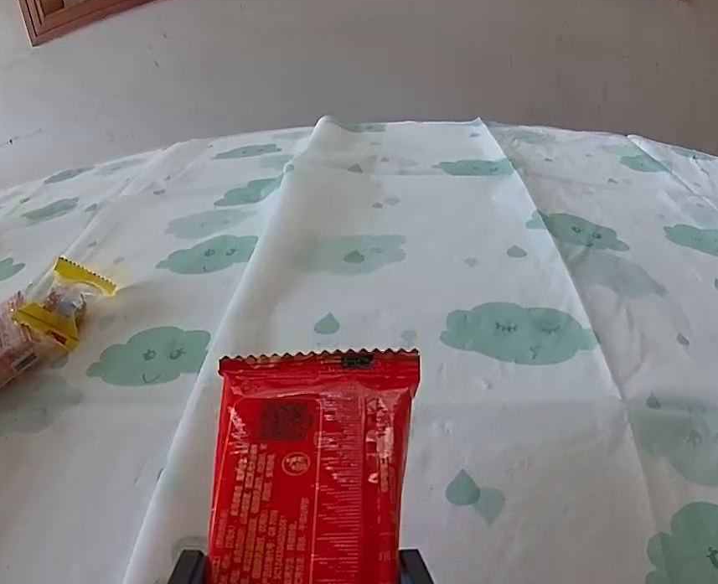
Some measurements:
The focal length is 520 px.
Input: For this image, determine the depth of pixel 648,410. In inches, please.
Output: Roughly 7 inches.
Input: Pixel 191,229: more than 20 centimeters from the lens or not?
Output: Yes.
